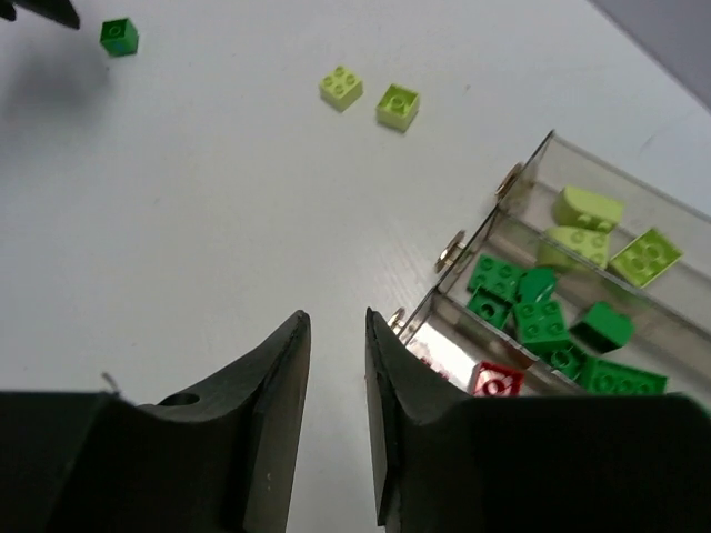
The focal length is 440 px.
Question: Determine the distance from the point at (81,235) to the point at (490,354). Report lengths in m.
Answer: 0.402 m

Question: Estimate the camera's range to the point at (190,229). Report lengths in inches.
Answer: 16.4 in

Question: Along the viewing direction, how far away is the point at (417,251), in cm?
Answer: 38.4 cm

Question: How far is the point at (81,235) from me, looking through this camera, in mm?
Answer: 428 mm

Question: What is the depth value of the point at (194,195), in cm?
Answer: 42.9 cm

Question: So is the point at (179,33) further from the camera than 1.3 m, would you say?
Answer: No

